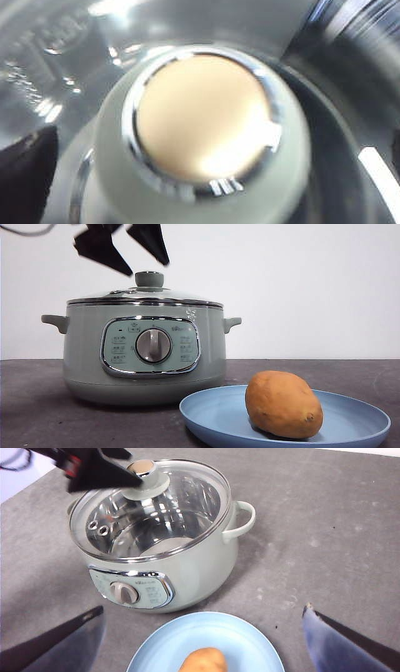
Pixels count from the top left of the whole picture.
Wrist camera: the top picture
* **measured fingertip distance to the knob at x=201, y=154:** 15 mm
